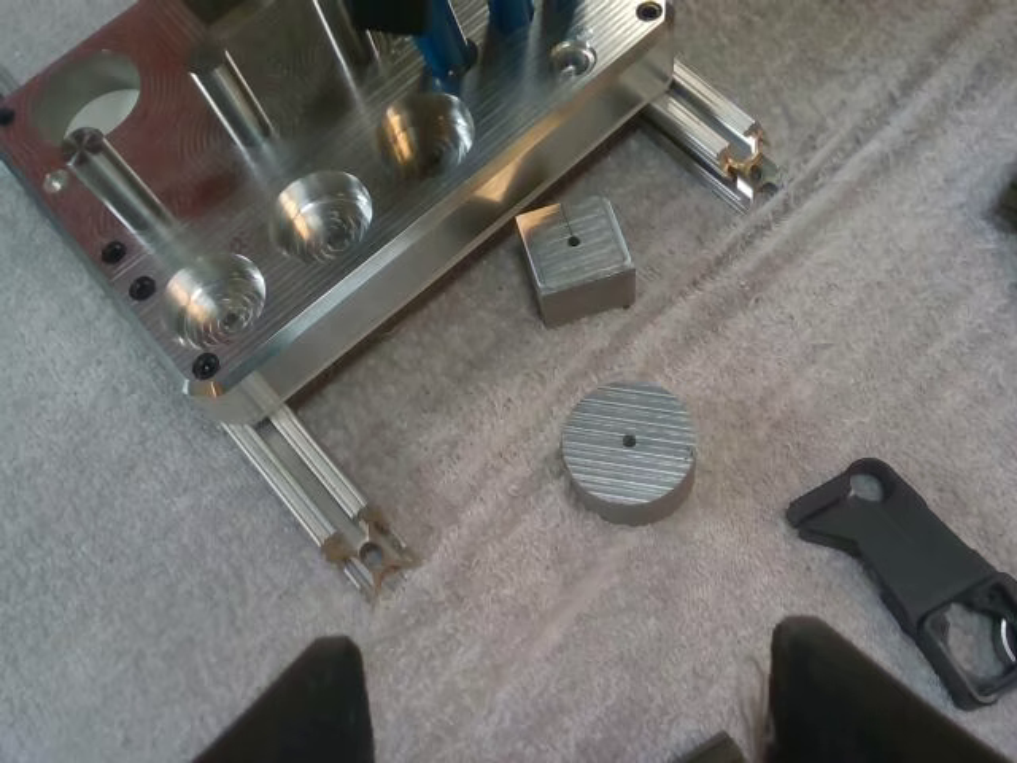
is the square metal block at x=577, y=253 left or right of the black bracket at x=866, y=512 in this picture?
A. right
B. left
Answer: B. left
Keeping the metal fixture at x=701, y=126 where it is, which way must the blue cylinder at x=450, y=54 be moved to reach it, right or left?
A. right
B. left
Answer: A. right
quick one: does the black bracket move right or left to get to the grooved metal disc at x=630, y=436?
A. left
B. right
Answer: A. left
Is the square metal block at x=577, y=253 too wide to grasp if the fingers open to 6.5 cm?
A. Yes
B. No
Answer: B. No
